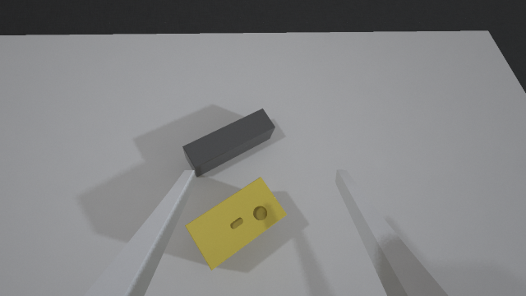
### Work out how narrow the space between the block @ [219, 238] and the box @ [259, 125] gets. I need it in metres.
0.04

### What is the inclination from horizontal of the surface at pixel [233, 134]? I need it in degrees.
0

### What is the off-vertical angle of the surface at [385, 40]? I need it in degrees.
90

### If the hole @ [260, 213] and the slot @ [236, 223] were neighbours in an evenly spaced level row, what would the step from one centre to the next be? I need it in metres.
0.02

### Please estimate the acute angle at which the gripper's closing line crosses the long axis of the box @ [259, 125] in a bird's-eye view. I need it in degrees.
33

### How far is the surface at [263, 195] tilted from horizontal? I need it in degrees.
0

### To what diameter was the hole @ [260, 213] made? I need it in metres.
0.01

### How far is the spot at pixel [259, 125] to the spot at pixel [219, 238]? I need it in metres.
0.11

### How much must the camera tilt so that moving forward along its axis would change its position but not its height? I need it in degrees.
66

